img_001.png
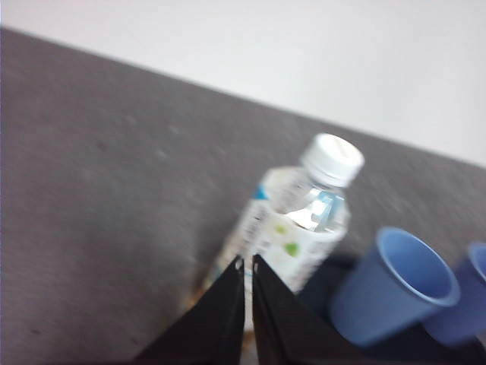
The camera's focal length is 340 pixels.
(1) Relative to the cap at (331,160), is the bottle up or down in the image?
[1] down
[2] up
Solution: [1]
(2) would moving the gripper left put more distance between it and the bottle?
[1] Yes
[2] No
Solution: [1]
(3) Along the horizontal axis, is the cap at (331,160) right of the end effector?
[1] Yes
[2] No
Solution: [1]
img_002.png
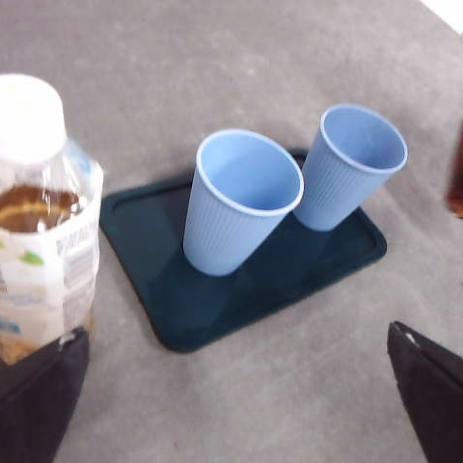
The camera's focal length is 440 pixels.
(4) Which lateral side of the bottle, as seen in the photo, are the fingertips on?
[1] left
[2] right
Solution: [2]
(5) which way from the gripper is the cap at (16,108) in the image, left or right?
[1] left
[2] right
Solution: [1]
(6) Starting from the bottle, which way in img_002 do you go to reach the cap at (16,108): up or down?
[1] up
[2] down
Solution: [1]
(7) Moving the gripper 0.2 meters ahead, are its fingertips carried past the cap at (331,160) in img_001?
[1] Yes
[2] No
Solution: [1]
